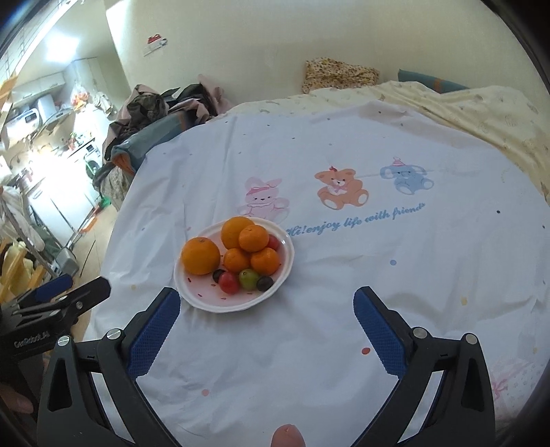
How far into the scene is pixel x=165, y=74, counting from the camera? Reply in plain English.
Along the camera's viewing axis, pixel x=165, y=74 is 116.8 centimetres out.
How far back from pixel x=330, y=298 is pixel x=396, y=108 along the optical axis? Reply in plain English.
Pixel x=396, y=108 is farther from the camera than pixel x=330, y=298 by 32.4 centimetres.
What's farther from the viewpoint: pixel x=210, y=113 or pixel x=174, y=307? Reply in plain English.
Between pixel x=210, y=113 and pixel x=174, y=307, the more distant from the lens is pixel x=210, y=113.
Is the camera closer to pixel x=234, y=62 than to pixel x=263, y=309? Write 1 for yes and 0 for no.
0
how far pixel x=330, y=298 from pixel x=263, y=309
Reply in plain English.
Measured in 3D, the distance from pixel x=330, y=298 to pixel x=263, y=309 is 9.1 centimetres.
